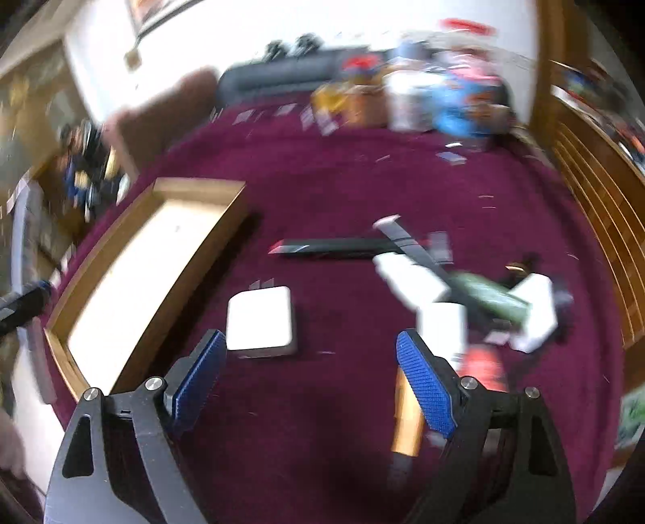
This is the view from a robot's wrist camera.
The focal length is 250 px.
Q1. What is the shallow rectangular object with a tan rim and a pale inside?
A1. It is an open tray or shallow box.

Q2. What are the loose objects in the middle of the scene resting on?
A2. A dark purple cloth

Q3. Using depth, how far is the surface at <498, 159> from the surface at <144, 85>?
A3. My estimate is 269.0 centimeters.

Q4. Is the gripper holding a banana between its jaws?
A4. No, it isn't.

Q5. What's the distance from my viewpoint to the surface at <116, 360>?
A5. Its depth is about 19.0 centimeters.

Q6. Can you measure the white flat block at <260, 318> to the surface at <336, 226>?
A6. ~13.3 centimeters

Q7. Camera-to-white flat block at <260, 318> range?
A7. Roughly 17.1 centimeters.

